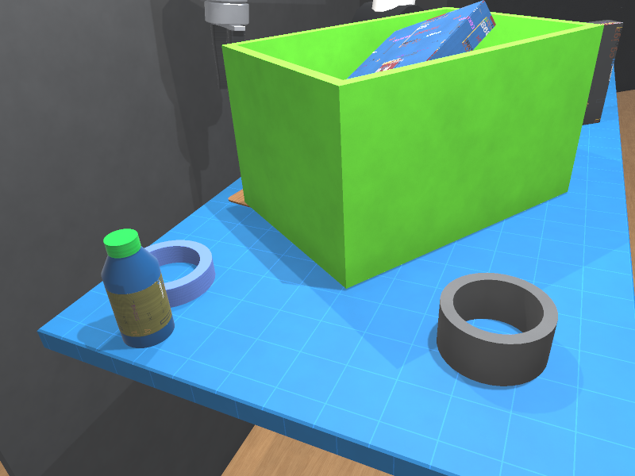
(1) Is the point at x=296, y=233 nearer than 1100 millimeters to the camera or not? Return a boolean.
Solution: true
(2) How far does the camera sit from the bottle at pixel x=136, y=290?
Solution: 467 millimeters
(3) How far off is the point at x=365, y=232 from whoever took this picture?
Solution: 539 millimeters
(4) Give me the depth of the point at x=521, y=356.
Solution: 418 millimeters
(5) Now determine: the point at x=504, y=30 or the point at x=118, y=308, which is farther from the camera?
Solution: the point at x=504, y=30
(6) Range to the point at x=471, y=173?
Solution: 591 millimeters
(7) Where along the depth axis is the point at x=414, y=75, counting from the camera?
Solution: 485 millimeters
